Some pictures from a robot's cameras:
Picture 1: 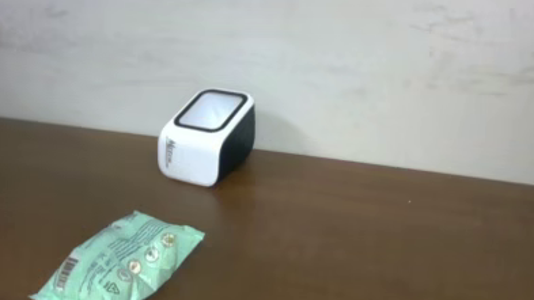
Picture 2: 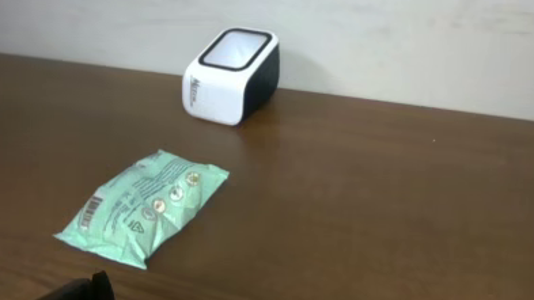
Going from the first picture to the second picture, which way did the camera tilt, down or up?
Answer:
down
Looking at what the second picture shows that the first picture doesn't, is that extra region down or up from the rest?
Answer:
down
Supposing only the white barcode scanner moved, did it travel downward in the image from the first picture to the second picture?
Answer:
no
